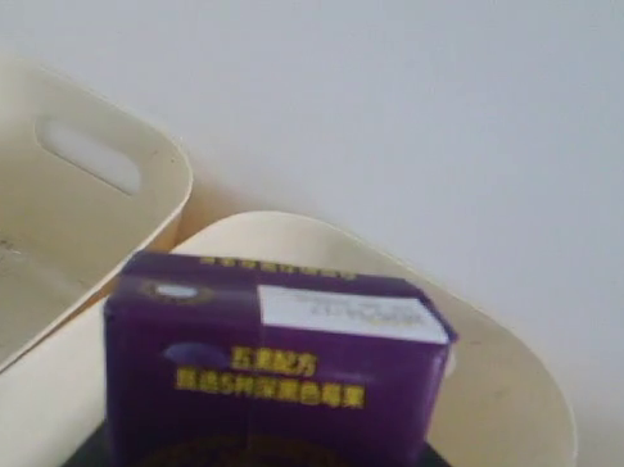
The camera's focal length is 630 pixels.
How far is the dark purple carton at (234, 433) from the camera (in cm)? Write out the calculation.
Actual span ≈ 4.0 cm
Edges: (109, 433), (425, 433)
Span in pixels = 425 - 109 = 316 px
Depth = focal length × actual span / span in pixels = 630 × 4.0 / 316 = 8.0 cm
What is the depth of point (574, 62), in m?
0.23
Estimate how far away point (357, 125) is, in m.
0.28
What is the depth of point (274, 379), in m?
0.08
